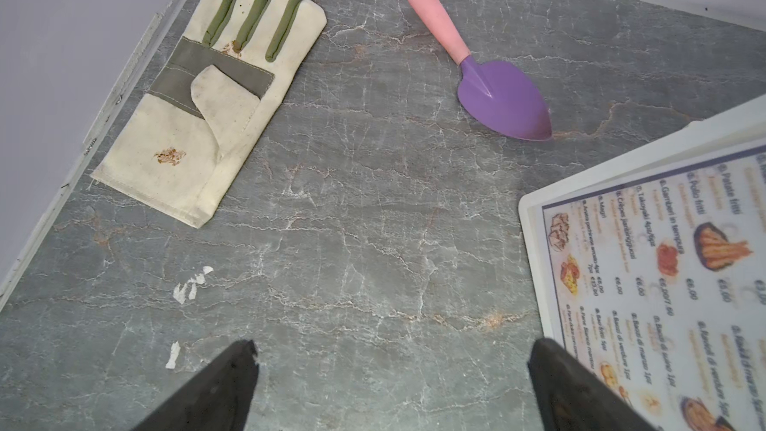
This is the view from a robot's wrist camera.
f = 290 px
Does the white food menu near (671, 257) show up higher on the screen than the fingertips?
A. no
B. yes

B

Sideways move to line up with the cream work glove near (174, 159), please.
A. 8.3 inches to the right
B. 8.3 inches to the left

B

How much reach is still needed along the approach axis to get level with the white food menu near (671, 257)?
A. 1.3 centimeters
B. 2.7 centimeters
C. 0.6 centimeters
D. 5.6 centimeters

D

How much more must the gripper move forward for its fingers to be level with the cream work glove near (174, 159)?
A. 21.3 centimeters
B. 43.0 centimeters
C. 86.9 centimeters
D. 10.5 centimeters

A

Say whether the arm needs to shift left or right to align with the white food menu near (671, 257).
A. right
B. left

A

